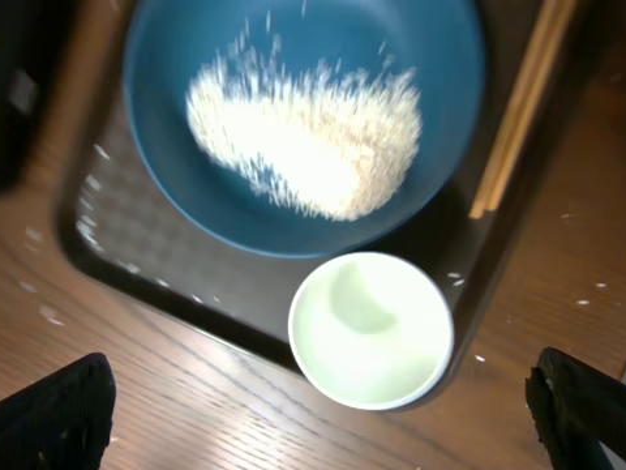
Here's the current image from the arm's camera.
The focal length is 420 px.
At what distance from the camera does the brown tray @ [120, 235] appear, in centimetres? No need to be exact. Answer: ~30 centimetres
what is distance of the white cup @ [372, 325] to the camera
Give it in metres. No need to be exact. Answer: ~0.27 metres
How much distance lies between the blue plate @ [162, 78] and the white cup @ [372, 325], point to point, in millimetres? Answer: ~208 millimetres
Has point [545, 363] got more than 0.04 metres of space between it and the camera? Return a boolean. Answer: true
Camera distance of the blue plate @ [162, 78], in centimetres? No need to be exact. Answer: ~27 centimetres
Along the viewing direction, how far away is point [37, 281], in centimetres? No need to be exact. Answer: ~31 centimetres
